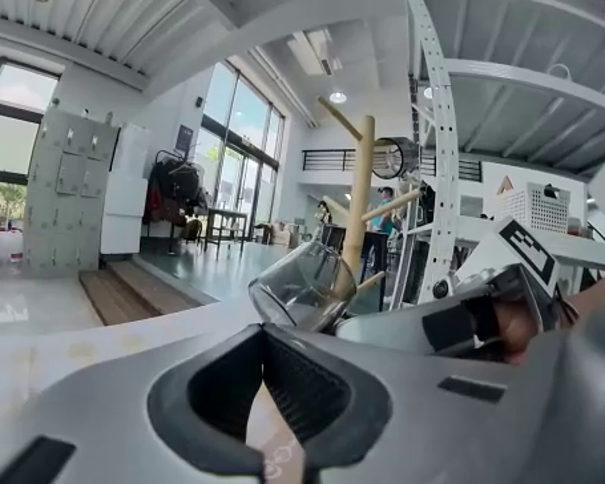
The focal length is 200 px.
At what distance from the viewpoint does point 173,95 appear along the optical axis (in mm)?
2375

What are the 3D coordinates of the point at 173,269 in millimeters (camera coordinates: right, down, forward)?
(-1371, 320, 1876)

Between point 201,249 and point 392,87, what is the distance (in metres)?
7.03

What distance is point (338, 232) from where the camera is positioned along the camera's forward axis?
7.097 feet

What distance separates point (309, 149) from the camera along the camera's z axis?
7026mm

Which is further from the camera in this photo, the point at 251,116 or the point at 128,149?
the point at 251,116

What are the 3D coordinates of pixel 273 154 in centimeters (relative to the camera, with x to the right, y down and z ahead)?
(-85.9, -276.5, 597.5)

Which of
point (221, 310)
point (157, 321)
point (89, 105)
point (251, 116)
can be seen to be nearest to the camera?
point (157, 321)

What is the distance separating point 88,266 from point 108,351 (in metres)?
2.58

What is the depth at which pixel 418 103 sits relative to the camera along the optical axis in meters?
0.90

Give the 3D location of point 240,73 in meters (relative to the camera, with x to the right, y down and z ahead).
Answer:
(-1.406, -4.315, 3.969)

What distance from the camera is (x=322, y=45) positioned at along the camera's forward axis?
12.047 ft

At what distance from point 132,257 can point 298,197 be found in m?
5.84

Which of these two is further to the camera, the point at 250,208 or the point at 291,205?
the point at 291,205

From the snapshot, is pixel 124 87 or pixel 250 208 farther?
pixel 250 208

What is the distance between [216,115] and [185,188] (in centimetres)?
238.9

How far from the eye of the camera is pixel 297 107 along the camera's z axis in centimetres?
590.9

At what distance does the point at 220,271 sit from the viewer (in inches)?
87.31

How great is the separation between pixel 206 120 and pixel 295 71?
3.29 meters

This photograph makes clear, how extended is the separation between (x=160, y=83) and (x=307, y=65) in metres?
4.38

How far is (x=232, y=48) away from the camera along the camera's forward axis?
4.597 ft

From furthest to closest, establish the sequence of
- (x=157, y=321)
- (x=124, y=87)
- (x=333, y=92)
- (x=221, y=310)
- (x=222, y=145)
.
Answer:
(x=333, y=92) > (x=222, y=145) > (x=124, y=87) > (x=221, y=310) > (x=157, y=321)

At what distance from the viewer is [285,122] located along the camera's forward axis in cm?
610.8
